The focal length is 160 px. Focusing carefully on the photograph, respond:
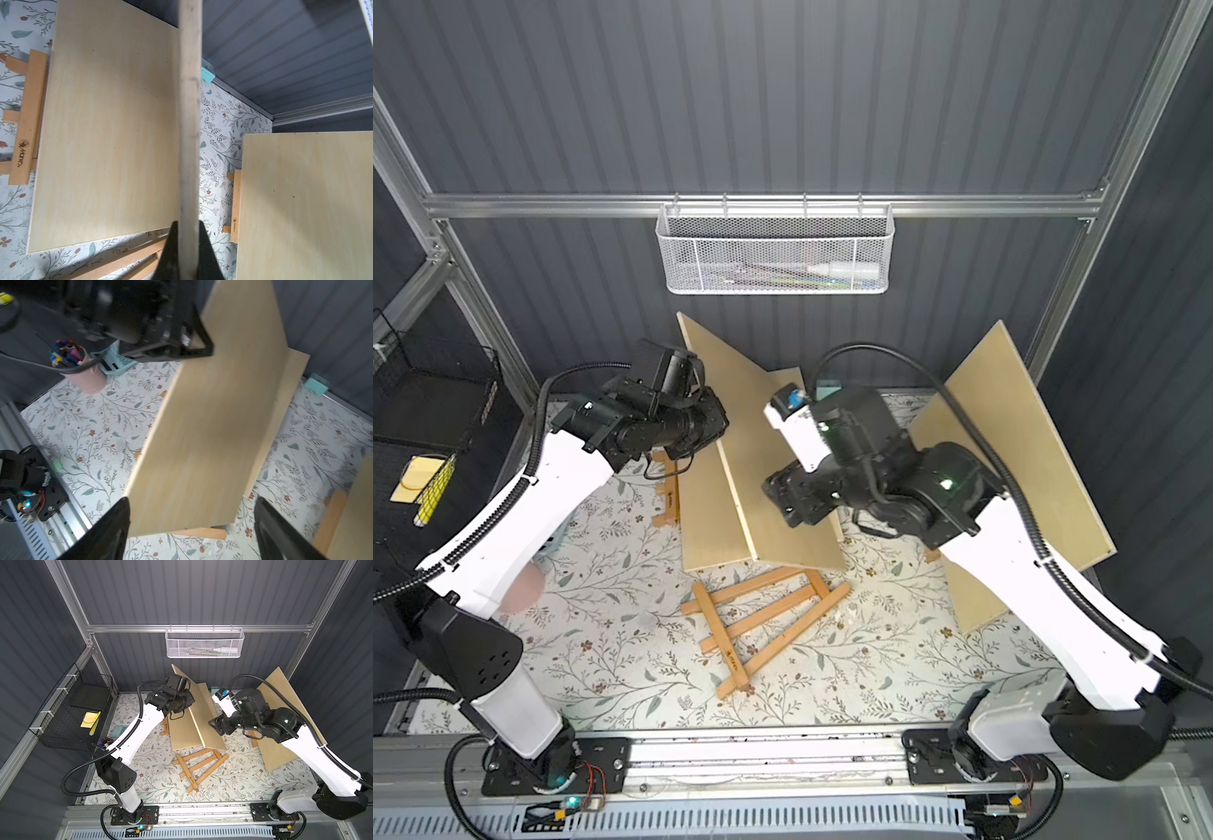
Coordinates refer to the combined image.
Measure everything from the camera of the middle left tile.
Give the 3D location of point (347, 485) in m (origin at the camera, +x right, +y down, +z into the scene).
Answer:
(0.417, 0.157, 0.387)

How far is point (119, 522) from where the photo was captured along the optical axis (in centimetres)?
7.5

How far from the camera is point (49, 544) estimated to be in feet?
1.309

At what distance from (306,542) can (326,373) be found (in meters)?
0.589

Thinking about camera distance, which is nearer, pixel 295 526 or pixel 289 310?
pixel 295 526

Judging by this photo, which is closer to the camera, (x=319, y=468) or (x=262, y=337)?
(x=262, y=337)

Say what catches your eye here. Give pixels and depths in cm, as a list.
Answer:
- teal tray (115, 362): 57.2 cm
- teal block (317, 385): 46.5 cm

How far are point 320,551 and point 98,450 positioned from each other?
581 millimetres

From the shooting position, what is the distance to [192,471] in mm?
222

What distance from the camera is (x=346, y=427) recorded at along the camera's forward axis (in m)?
0.438

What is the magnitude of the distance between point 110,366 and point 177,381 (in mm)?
477

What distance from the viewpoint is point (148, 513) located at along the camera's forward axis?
17.8 cm

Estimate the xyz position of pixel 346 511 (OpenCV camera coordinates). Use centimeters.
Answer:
(34.8, 18.4, 32.5)

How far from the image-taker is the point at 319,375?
486mm

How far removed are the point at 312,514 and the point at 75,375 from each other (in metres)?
0.719

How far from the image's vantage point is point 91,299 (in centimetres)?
10.6

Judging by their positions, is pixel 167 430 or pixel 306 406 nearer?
pixel 167 430

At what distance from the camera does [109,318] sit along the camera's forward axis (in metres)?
0.116
